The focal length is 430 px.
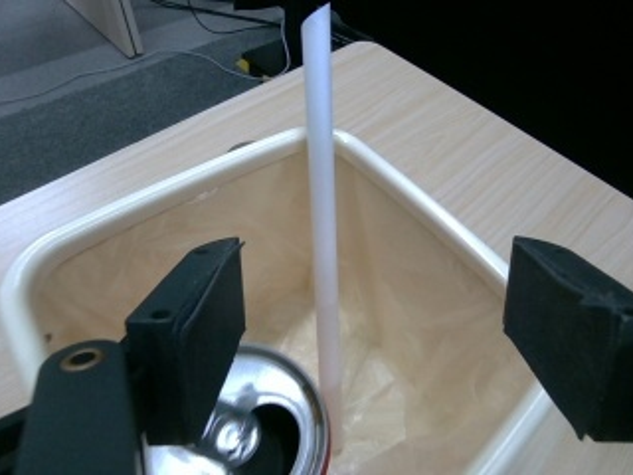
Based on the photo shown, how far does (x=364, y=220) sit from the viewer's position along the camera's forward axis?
222 millimetres

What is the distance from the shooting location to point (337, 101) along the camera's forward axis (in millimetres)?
456

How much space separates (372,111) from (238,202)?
0.28 meters

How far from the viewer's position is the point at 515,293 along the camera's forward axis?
0.09 metres

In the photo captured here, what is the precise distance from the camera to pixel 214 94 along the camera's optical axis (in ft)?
4.70

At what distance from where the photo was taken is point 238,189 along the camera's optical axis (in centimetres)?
20.2

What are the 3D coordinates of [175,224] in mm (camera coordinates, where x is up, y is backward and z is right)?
(6, -193, -62)

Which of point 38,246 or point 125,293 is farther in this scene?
point 125,293

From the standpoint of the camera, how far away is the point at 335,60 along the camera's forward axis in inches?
19.67

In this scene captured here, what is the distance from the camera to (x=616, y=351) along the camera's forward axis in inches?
2.52

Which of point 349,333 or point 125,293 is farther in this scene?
point 349,333

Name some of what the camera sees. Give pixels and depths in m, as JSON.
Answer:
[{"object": "red drink can", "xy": [256, 420], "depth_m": 0.126}, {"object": "white straw", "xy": [323, 228], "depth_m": 0.194}]

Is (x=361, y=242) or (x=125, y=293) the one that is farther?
(x=361, y=242)

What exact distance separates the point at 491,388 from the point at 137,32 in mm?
1643

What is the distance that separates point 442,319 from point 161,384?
6.60 inches

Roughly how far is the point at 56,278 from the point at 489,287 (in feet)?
0.55

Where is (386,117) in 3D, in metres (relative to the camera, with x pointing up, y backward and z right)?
(0.125, -0.444, 0.074)

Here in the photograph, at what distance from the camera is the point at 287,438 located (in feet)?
0.41
